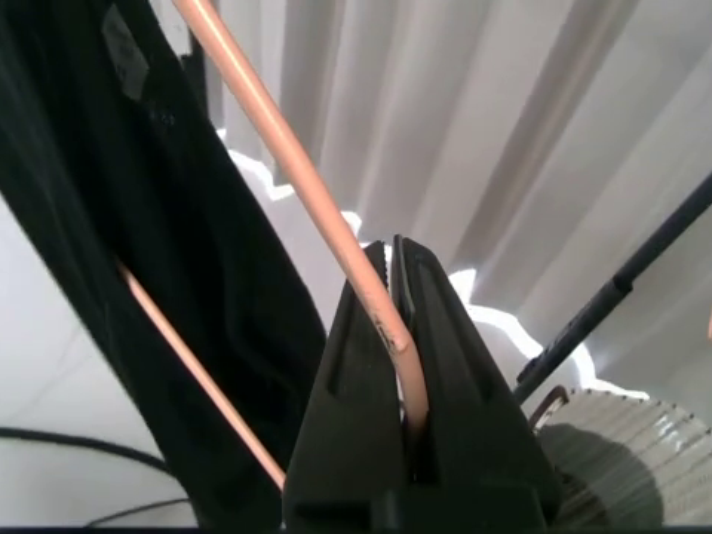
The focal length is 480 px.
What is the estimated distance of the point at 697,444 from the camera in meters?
0.843

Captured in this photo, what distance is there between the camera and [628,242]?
0.981 metres

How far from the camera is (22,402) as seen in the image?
1.070m

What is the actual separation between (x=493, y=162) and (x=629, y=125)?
275 millimetres

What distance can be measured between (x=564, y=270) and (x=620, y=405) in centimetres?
35.1

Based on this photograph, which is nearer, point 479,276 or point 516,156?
point 516,156

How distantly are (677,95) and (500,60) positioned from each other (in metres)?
0.303

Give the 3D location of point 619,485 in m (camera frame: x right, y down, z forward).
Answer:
(0.538, 0.447, 0.979)

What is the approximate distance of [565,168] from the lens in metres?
0.969

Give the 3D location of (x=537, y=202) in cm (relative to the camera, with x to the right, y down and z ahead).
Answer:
(39.6, -14.3, 105.2)

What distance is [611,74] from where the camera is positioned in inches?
32.33

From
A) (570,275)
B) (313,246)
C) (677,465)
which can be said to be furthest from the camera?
(313,246)

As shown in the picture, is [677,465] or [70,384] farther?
[70,384]

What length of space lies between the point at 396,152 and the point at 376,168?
88 mm

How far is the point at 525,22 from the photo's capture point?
0.842 m

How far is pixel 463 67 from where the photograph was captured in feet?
3.142

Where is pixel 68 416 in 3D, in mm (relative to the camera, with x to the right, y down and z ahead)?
(-656, 340, 1074)

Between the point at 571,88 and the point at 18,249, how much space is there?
1.446 metres

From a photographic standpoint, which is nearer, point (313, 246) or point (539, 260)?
point (539, 260)

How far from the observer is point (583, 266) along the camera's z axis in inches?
42.47

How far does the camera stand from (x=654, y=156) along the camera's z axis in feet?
2.822

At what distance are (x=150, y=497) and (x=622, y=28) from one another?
1.258 meters

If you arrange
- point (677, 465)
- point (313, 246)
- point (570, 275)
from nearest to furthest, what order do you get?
point (677, 465)
point (570, 275)
point (313, 246)
